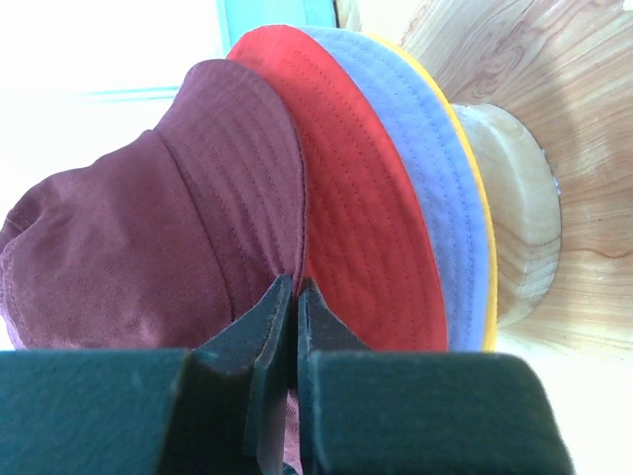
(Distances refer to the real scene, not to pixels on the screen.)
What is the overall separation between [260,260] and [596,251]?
16.0cm

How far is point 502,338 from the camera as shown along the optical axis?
0.258 metres

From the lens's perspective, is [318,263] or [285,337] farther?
[318,263]

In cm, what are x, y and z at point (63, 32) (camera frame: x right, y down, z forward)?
(-49.0, -39.7, 74.6)

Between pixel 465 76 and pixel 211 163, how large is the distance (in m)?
0.190

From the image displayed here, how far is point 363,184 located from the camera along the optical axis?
0.151m

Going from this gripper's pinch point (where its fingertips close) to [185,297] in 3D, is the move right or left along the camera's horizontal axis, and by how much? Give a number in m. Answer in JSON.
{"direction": "left", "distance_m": 0.043}

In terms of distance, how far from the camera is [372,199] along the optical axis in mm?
150

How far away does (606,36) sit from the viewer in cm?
16.5

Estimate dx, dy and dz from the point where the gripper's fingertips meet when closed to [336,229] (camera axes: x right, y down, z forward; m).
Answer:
(0.015, -0.022, 0.002)

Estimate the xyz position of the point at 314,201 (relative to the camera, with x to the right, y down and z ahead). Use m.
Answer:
(0.000, -0.013, 0.152)

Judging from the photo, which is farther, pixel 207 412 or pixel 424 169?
pixel 424 169

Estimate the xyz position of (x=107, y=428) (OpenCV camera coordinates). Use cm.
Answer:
(-1.6, 1.5, 2.9)

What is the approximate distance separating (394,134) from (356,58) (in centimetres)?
3.9

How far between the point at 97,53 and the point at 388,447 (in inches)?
38.07

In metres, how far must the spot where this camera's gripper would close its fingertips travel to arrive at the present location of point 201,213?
0.049

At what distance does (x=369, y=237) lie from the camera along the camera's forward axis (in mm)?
150

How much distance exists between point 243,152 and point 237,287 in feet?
0.179

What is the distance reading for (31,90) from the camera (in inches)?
33.55

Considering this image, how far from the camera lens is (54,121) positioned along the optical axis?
0.872 m

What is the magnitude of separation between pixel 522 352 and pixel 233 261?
7.77 inches

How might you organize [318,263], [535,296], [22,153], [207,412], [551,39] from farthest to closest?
[22,153] → [535,296] → [551,39] → [318,263] → [207,412]

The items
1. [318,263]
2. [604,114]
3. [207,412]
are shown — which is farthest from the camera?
[604,114]

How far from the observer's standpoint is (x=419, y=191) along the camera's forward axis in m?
0.153

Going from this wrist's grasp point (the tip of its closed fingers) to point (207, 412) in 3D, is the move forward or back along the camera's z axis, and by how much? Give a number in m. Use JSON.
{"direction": "back", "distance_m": 0.110}

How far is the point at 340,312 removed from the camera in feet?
0.482

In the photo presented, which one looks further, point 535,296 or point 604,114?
point 535,296
